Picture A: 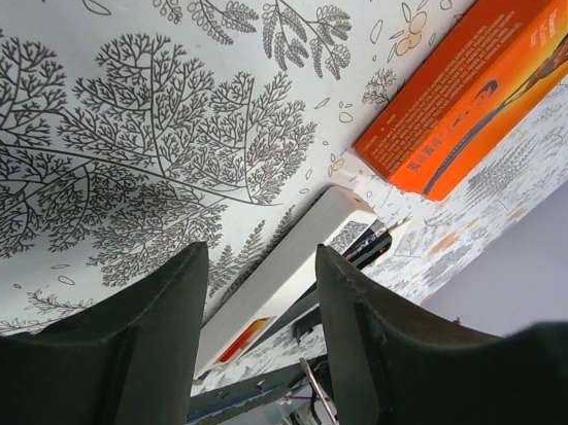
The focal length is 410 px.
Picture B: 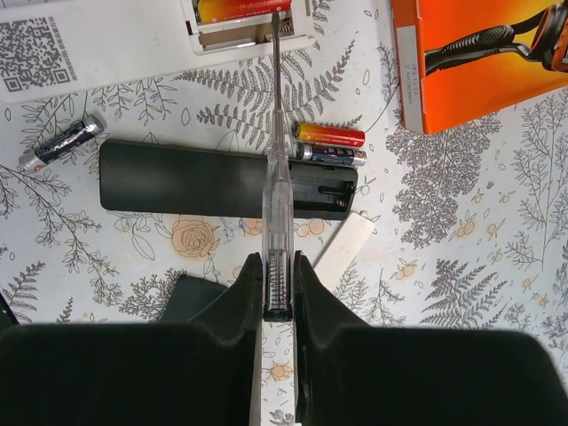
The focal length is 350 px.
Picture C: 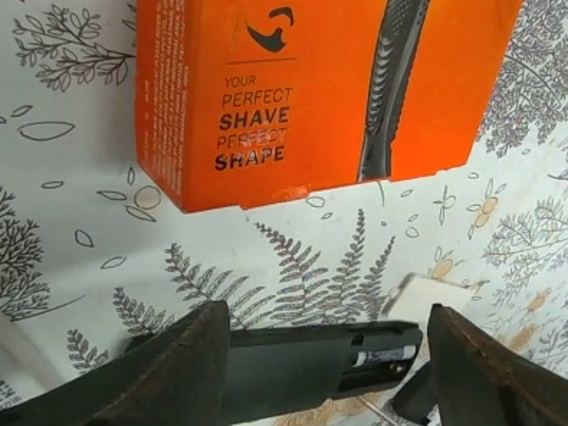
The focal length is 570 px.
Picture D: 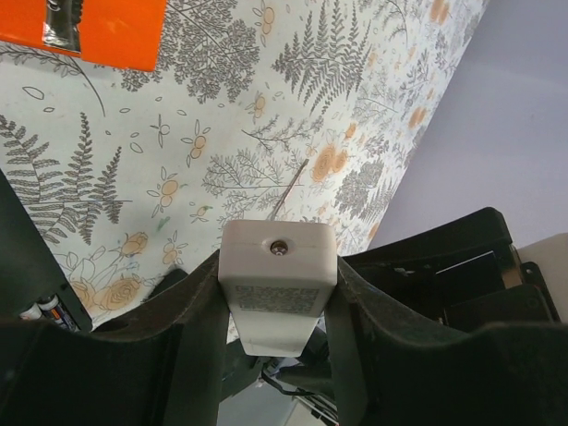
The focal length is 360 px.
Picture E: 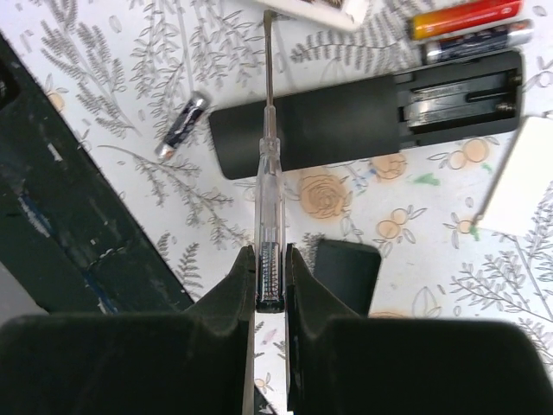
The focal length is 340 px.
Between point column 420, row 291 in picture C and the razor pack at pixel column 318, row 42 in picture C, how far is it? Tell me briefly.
That's roughly 16.1cm.
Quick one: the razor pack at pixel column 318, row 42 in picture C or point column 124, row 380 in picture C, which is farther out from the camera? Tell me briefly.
The farther one is the razor pack at pixel column 318, row 42 in picture C.
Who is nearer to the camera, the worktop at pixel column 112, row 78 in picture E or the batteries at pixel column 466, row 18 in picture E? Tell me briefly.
The batteries sits closer.
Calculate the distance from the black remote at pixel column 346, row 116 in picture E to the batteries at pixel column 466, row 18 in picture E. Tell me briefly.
Looks like 6.4cm.
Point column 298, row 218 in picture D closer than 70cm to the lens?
yes
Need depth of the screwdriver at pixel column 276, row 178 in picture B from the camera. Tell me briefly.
14.4cm from the camera.
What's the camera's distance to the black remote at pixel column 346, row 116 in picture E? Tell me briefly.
It's about 16.5cm away.
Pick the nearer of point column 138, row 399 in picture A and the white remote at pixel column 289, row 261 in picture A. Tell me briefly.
Point column 138, row 399 in picture A is closer to the camera.
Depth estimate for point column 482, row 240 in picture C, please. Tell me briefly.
Approximately 26.5cm.
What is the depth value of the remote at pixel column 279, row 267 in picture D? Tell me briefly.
The remote at pixel column 279, row 267 in picture D sits about 10.6cm away.
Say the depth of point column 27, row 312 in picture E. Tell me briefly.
The camera is 26.8cm from point column 27, row 312 in picture E.
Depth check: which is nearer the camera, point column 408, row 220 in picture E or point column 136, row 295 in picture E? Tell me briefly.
Point column 408, row 220 in picture E.
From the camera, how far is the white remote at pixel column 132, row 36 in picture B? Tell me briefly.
Estimated at 15.2cm.
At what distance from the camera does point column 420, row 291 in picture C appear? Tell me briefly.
That's 26.0cm.
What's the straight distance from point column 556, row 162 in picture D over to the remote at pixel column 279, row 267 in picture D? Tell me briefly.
Roughly 73.0cm.
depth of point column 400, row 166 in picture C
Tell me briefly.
It's 16.4cm away.
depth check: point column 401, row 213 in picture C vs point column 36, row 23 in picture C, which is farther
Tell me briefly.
My answer is point column 401, row 213 in picture C.
